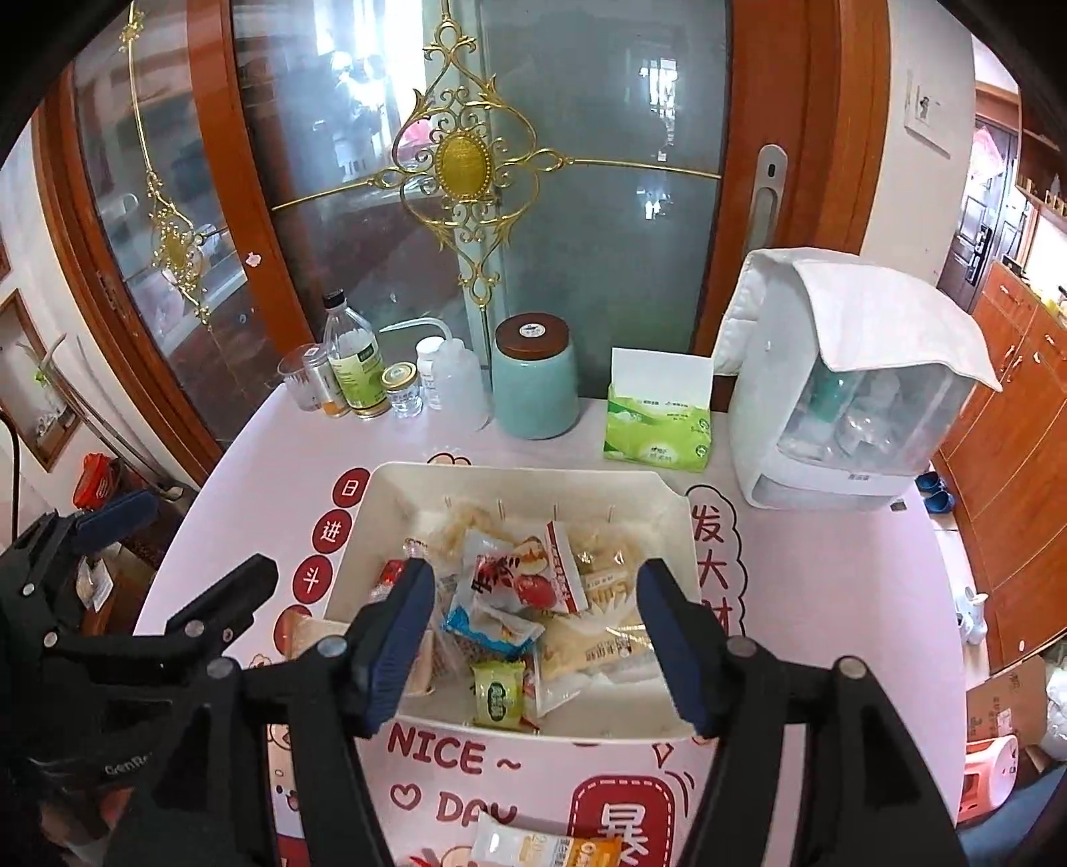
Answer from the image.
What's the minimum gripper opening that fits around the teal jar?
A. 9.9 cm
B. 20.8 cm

A. 9.9 cm

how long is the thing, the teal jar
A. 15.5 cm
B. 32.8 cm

A. 15.5 cm

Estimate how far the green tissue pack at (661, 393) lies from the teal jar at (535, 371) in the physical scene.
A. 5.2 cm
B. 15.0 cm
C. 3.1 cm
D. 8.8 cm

B. 15.0 cm

